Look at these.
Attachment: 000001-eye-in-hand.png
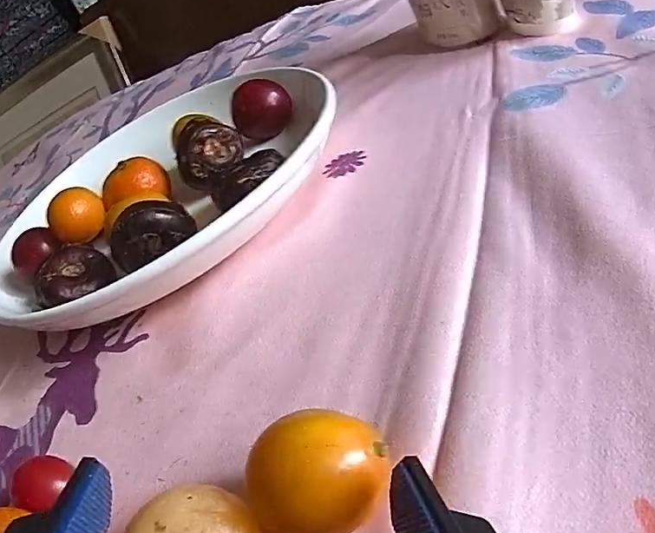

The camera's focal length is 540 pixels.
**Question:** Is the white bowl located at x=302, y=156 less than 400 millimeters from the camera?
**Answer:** yes

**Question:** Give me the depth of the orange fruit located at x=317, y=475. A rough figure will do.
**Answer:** Depth: 123 millimeters.

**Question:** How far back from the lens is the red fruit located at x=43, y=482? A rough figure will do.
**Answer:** Approximately 166 millimeters.

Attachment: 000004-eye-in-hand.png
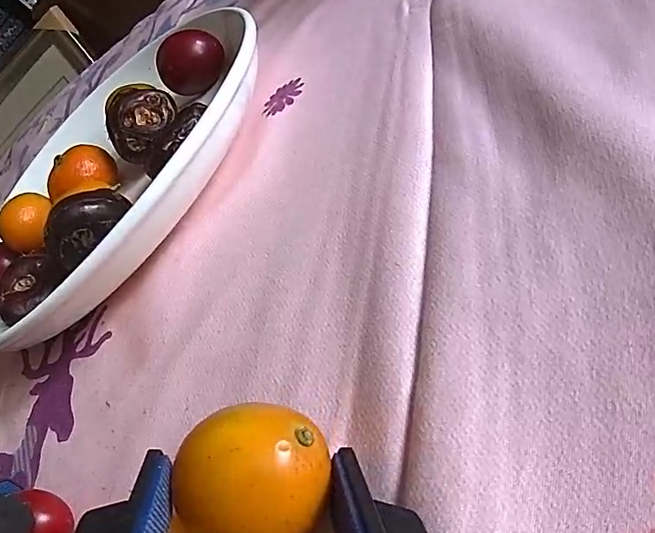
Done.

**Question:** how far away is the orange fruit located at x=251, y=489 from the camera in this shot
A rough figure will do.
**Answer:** 100 millimeters from the camera.

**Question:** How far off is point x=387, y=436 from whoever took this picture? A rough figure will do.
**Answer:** It's about 123 millimeters away.

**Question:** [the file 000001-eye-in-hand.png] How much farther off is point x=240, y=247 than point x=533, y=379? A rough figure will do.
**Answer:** Around 116 millimeters deeper.

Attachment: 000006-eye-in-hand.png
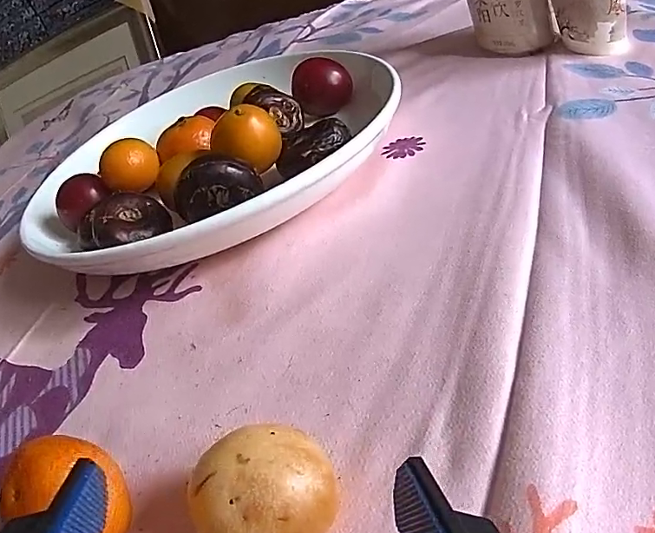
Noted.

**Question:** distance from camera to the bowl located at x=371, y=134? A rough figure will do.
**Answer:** 252 millimeters or so.

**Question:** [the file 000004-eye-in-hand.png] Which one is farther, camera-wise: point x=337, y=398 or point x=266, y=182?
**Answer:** Point x=266, y=182 is the more distant one.

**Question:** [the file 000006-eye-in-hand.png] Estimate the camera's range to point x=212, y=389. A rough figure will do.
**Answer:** 200 millimeters.

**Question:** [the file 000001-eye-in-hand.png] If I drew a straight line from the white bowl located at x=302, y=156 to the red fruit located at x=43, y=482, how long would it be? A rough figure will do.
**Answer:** Roughly 179 millimeters.

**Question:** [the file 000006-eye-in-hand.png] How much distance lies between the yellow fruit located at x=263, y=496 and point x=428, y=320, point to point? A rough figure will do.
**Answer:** The distance is about 97 millimeters.

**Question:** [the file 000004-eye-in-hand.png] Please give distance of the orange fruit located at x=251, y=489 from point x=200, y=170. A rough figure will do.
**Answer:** It's about 147 millimeters.

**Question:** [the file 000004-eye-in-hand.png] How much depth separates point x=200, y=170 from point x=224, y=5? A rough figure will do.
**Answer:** Around 201 millimeters, I think.

